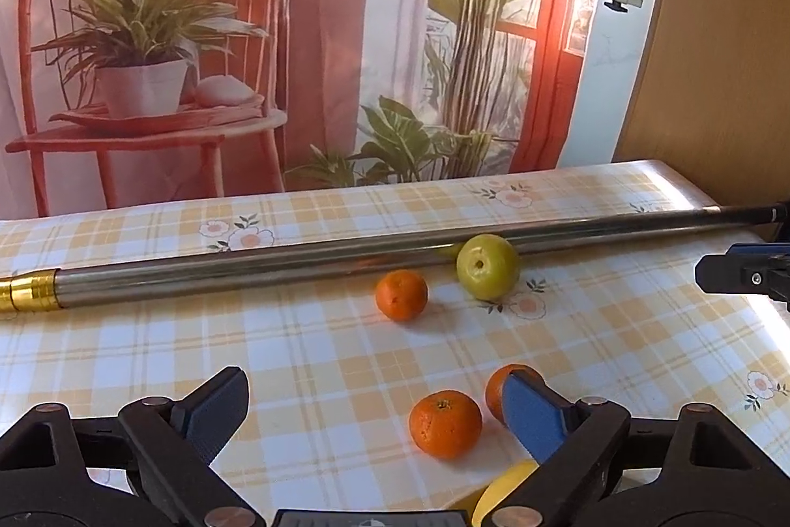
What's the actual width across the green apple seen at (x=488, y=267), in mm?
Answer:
49 mm
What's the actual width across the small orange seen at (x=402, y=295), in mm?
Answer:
37 mm
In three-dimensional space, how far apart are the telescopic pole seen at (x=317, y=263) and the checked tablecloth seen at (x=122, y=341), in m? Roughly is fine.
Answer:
0.15 m
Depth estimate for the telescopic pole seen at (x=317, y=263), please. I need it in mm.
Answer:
353 mm
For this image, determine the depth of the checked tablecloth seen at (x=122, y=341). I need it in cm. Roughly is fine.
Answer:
30 cm
